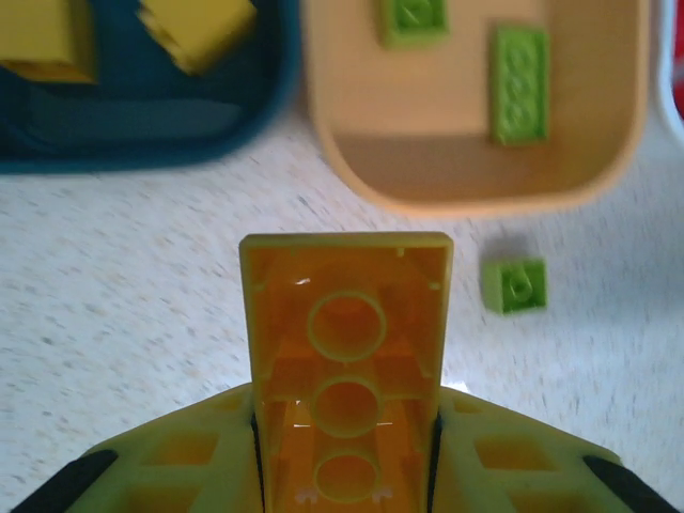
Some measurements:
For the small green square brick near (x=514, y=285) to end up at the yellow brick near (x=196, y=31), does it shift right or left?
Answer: Left
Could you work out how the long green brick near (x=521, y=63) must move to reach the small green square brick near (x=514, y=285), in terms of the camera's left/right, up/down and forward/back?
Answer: 0.4cm left / 13.2cm down / 0.2cm forward
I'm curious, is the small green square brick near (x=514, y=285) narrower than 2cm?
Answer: No
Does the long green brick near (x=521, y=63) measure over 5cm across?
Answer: No
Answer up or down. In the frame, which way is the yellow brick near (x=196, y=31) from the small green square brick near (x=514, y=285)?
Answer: Up
